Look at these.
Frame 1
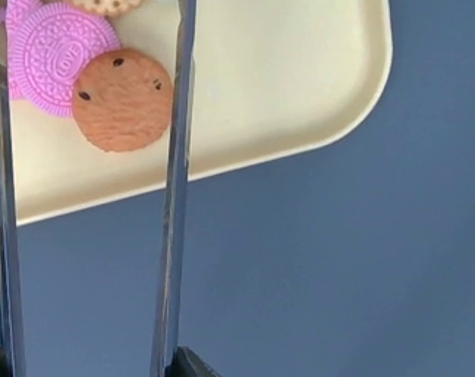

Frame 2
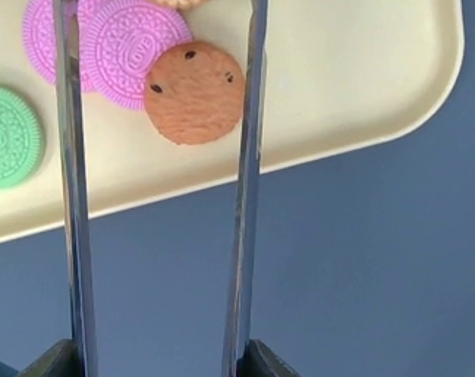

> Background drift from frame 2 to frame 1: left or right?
Left.
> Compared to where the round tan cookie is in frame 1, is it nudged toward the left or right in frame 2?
Right.
